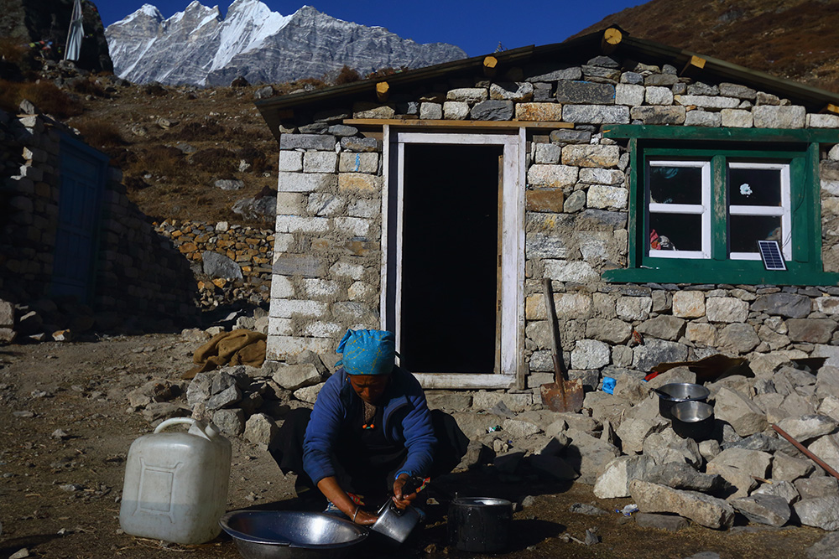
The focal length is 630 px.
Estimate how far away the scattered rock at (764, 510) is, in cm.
363.1
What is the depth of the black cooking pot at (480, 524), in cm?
306.8
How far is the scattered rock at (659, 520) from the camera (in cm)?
355.9
